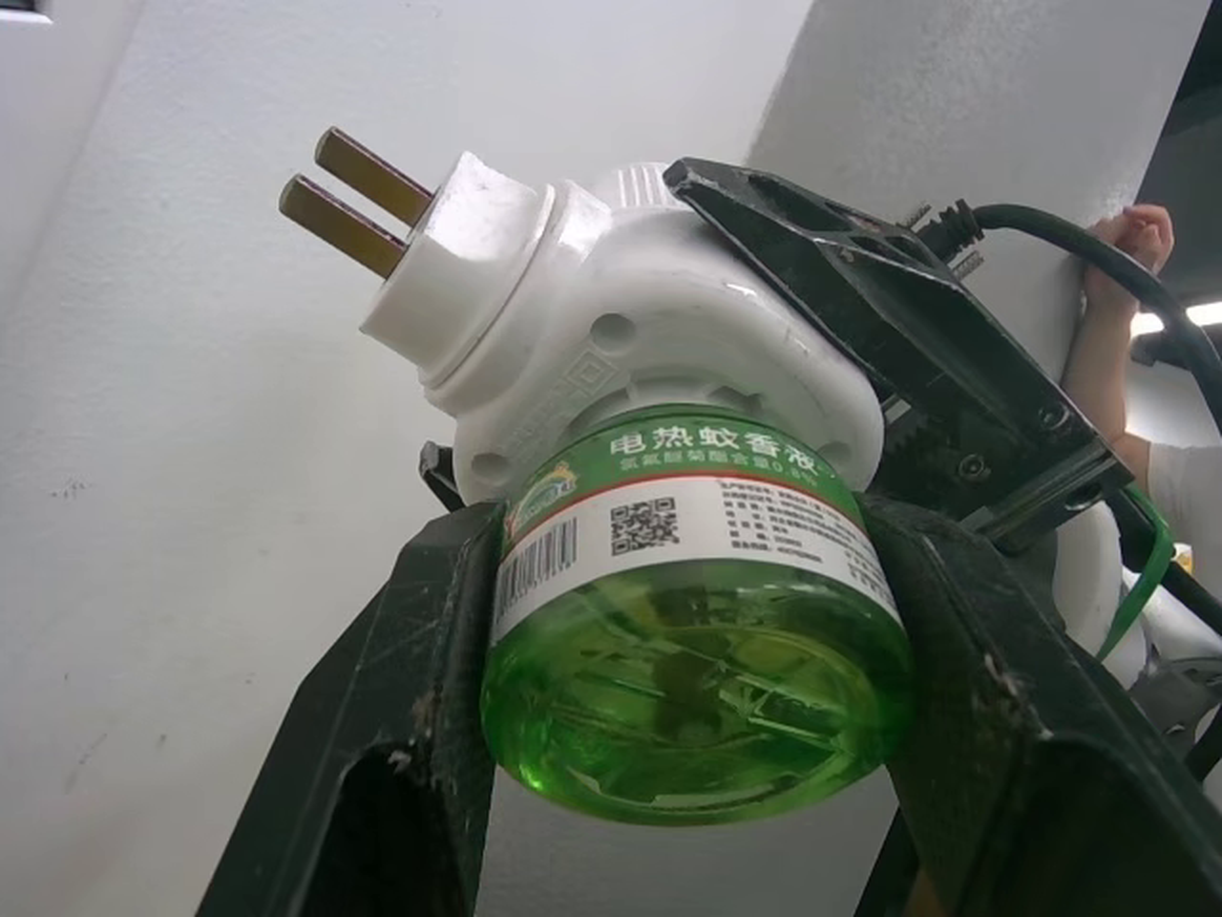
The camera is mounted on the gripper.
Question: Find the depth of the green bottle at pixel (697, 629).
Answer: 2.5 inches.

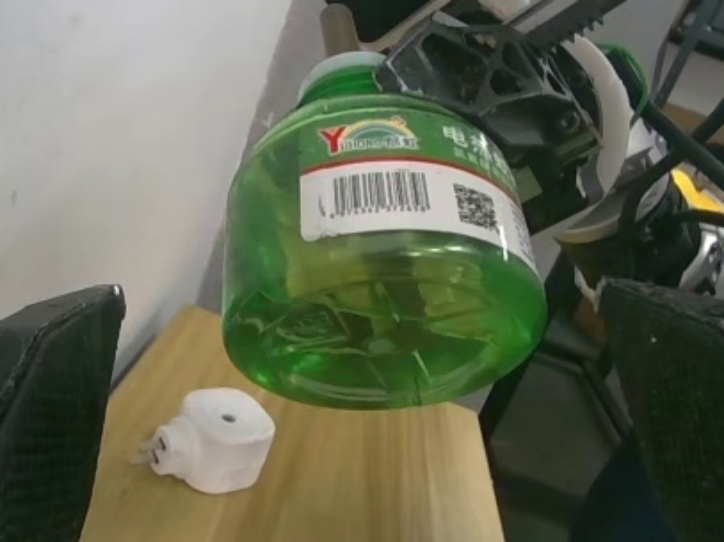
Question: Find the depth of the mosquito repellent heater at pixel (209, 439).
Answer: 16.6 inches.

